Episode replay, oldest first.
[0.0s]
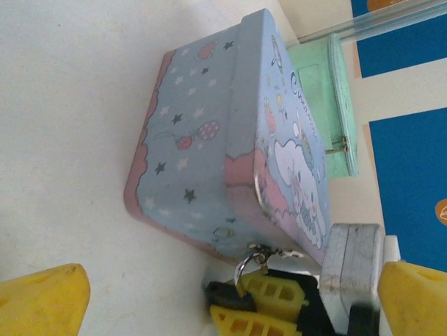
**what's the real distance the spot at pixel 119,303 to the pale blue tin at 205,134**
About 92 millimetres.

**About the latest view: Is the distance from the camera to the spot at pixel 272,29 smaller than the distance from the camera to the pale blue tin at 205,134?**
No.

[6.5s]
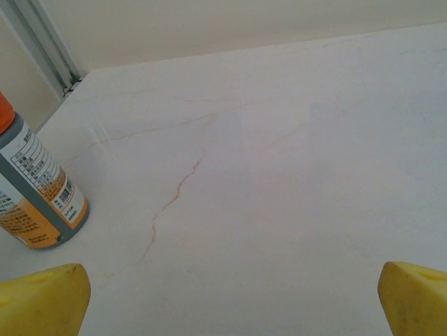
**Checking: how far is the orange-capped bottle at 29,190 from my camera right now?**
About 184 millimetres.

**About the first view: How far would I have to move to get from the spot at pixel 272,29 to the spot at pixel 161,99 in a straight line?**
About 79 millimetres.

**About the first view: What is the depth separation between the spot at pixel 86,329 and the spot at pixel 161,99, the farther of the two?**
About 52 millimetres.

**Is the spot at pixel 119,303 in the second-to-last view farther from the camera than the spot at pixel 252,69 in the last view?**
No.

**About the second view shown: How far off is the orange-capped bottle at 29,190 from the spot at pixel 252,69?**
About 268 millimetres.

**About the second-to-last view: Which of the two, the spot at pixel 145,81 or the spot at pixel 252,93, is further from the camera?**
The spot at pixel 145,81.

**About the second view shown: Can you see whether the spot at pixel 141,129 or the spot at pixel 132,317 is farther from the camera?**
The spot at pixel 141,129.

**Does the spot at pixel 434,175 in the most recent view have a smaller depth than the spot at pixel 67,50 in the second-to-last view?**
No.

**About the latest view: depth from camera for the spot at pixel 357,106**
About 268 millimetres.

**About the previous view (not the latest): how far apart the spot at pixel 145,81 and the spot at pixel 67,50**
About 51 millimetres.

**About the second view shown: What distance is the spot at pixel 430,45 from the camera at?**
About 320 millimetres.

